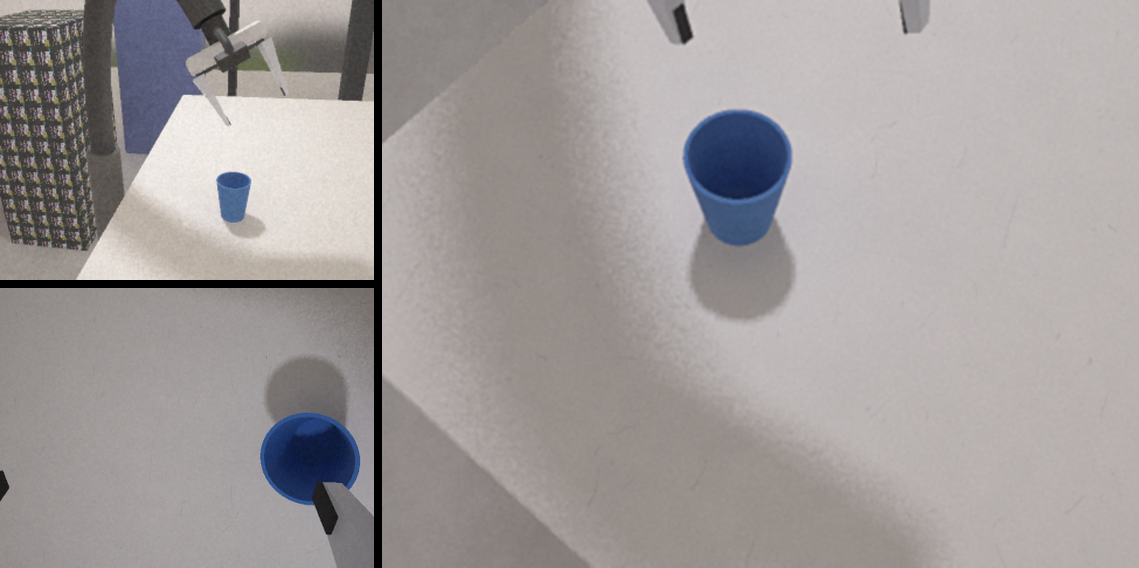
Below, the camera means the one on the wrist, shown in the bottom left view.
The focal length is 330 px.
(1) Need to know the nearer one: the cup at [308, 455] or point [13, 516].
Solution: the cup at [308, 455]
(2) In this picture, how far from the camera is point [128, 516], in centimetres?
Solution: 42.4 centimetres
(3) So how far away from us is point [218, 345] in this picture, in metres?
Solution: 0.339 metres
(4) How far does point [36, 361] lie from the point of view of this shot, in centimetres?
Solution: 45.9 centimetres
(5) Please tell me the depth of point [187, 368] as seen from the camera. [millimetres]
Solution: 358 millimetres
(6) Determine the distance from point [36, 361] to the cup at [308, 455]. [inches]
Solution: 14.7 inches
